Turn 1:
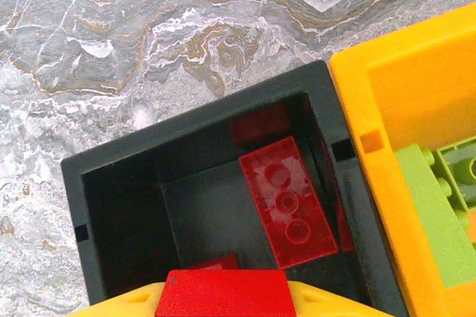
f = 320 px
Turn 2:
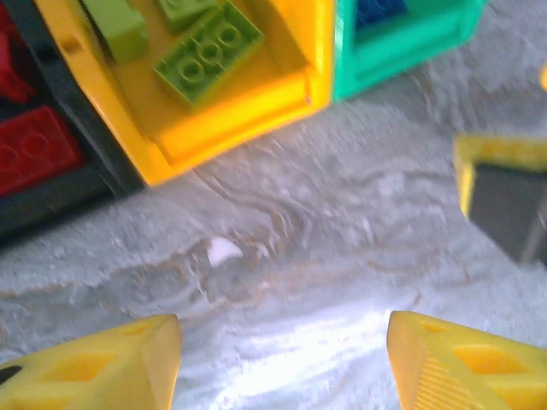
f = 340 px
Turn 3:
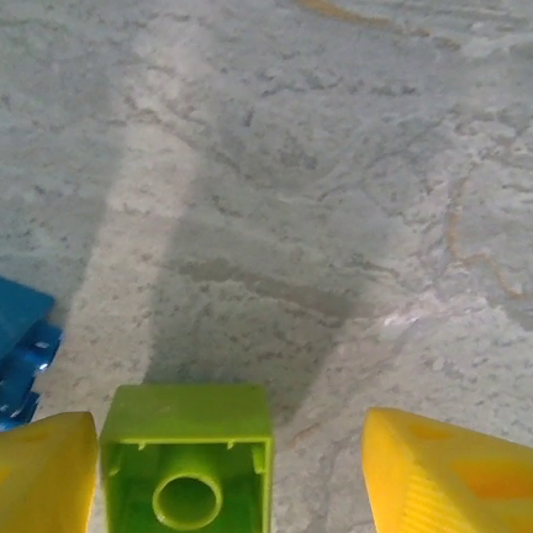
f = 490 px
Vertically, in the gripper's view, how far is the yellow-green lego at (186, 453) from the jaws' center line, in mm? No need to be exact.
down by 2
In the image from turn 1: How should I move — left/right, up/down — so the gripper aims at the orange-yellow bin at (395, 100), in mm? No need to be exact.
right by 68; up by 47
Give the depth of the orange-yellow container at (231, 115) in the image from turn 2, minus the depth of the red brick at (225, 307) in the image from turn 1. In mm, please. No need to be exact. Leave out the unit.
114
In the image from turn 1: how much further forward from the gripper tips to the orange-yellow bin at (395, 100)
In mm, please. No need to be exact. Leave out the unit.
59
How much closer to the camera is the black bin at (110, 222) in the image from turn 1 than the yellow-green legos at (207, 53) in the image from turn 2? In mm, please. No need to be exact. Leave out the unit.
49
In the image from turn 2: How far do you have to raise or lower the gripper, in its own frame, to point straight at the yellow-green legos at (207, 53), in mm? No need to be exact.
up by 68
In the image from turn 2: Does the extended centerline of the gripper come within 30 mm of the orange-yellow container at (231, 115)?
No
